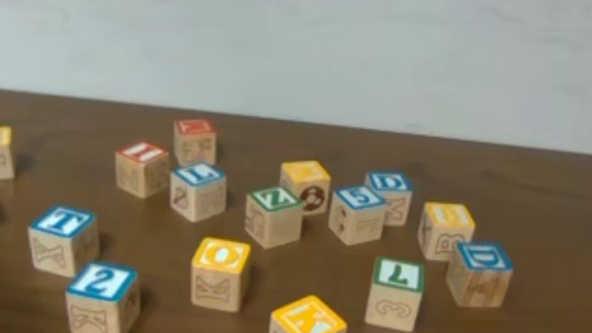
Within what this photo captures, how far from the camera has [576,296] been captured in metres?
0.400

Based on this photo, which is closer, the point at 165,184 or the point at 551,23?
the point at 165,184

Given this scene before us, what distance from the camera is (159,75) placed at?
61.0 centimetres

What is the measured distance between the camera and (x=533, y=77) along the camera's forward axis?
1.921 ft

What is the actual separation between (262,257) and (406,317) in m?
0.110

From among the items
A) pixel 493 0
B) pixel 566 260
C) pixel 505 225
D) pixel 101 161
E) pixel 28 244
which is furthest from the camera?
pixel 493 0

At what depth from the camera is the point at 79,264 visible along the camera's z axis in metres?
0.372

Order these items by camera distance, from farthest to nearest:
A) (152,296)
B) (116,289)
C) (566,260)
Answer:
(566,260), (152,296), (116,289)

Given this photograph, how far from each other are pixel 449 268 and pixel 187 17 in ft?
1.129

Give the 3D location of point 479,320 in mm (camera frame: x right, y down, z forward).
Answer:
(114, 96, 370)

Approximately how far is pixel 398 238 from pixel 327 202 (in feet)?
0.220

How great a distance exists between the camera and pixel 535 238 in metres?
0.462

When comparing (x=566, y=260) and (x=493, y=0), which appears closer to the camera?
(x=566, y=260)

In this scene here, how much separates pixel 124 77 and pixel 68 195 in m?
0.189

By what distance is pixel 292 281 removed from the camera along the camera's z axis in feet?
1.280

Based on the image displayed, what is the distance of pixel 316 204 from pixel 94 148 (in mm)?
209

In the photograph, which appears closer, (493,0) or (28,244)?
(28,244)

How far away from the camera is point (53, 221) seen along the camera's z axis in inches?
14.68

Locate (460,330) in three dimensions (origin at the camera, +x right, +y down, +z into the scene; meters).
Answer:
(0.100, 0.100, 0.361)

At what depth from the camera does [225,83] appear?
1.996 ft

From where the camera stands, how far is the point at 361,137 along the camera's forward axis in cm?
60.3

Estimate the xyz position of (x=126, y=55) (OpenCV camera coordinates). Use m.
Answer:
(-0.165, -0.107, 0.602)

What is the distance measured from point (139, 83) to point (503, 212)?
14.47 inches
